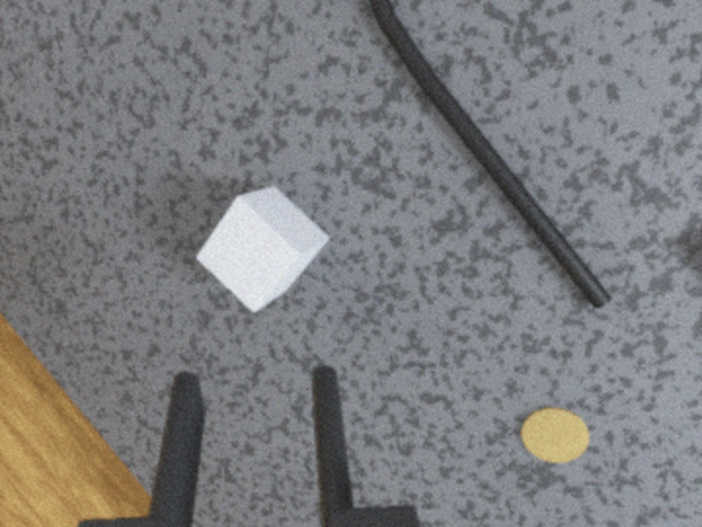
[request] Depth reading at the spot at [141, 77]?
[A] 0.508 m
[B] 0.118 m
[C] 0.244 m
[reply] C
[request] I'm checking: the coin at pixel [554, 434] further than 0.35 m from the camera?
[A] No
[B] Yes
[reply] A
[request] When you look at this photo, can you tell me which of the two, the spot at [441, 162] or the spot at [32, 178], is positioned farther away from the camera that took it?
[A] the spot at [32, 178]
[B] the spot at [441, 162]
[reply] A
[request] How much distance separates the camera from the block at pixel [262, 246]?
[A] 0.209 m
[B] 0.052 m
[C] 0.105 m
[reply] A
